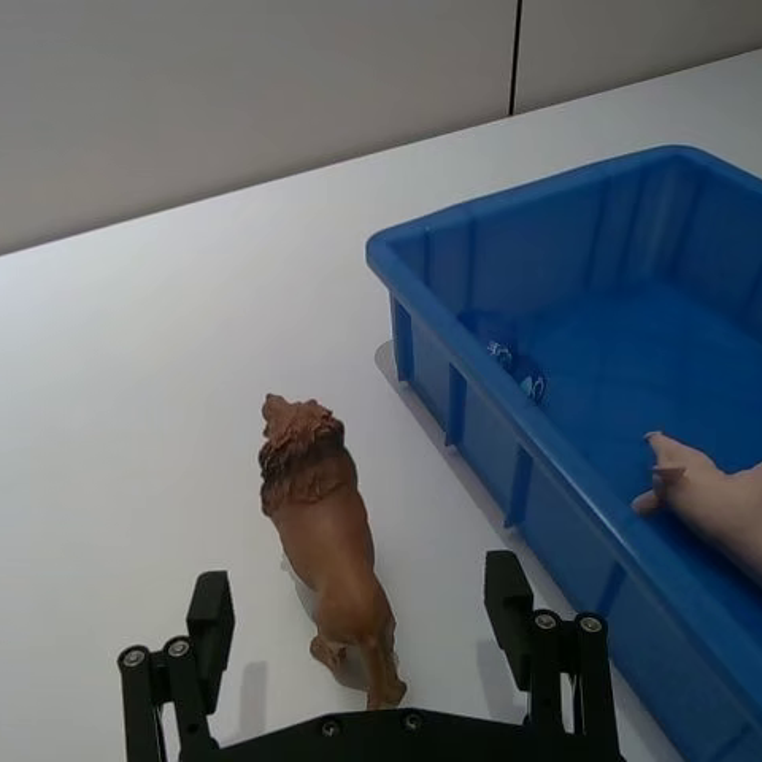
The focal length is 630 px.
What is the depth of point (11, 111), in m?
0.391
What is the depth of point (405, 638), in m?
0.218
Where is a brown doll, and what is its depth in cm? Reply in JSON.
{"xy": [311, 500], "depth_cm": 19.1}
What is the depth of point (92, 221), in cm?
45.2
